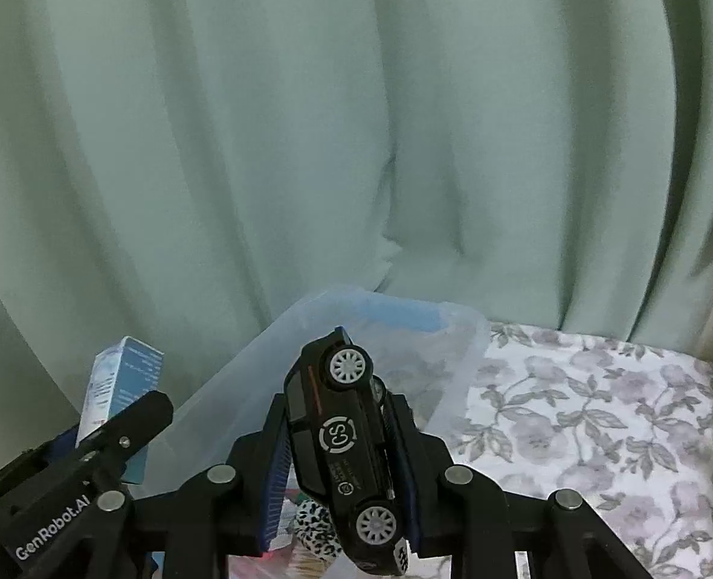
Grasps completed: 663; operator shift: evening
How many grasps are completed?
663 grasps
Which is nearer to the camera, would you say: pixel (x=474, y=457) or pixel (x=623, y=121)?
Between pixel (x=474, y=457) and pixel (x=623, y=121), the lens is nearest to pixel (x=623, y=121).
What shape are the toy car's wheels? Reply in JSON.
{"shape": "round"}
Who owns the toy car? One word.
Unknown
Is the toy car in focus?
Yes, fairly sharp
Is pixel (x=504, y=514) further away from the camera than pixel (x=435, y=108)?
No.
